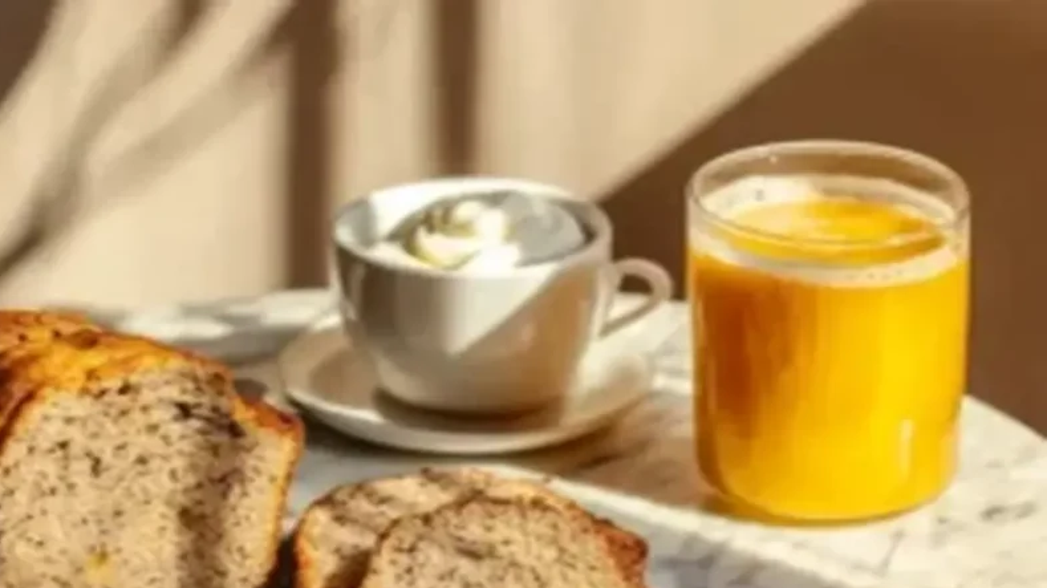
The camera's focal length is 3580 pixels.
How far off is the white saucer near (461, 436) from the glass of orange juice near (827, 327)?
around 149 mm
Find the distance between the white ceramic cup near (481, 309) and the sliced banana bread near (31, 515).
around 205 mm
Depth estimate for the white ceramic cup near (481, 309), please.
around 1227 mm
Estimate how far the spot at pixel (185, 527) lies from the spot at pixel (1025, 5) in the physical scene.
around 496 mm
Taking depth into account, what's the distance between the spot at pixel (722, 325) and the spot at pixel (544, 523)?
around 101 mm
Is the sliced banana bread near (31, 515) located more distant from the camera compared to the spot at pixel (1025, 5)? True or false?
false
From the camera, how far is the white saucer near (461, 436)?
around 1248 mm
